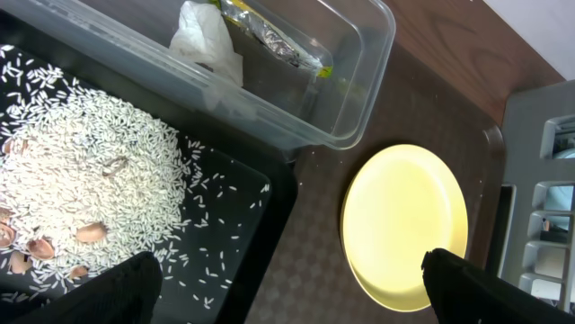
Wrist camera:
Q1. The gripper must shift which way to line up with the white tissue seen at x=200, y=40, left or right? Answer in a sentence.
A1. Aligning the TCP with the white tissue seen at x=200, y=40 requires a shift to the left.

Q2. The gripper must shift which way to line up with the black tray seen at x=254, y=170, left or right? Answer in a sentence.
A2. Aligning the TCP with the black tray seen at x=254, y=170 requires a shift to the left.

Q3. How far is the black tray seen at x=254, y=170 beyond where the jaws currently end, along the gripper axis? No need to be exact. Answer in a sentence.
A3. Only counting the approach direction, the black tray seen at x=254, y=170 is forward of the fingertip plane by 7 in.

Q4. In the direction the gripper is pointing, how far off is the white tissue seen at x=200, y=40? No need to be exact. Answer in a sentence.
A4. Only counting the approach direction, the white tissue seen at x=200, y=40 is forward of the fingertip plane by 8 in.

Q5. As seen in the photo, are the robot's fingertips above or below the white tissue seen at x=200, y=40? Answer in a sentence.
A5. The robot's fingertips appear below the white tissue seen at x=200, y=40 in the photo.

